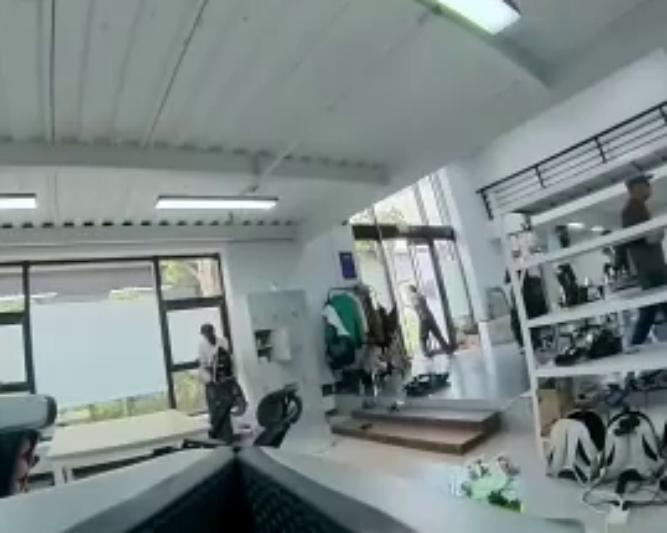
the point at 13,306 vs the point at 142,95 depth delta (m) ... 1.28
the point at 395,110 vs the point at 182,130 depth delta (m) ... 0.53
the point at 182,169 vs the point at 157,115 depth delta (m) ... 0.49
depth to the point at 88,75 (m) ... 1.72
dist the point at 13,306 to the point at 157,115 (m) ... 3.16
